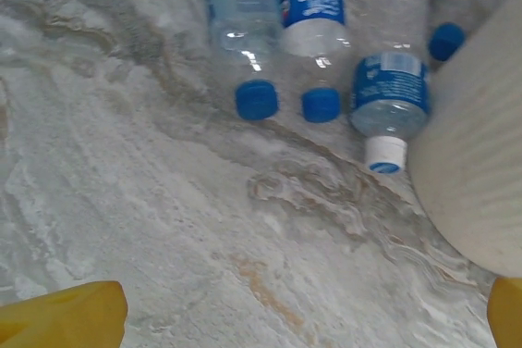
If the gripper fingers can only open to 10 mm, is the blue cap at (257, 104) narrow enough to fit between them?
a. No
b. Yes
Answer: a
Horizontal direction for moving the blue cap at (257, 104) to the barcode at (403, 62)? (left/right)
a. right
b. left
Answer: a
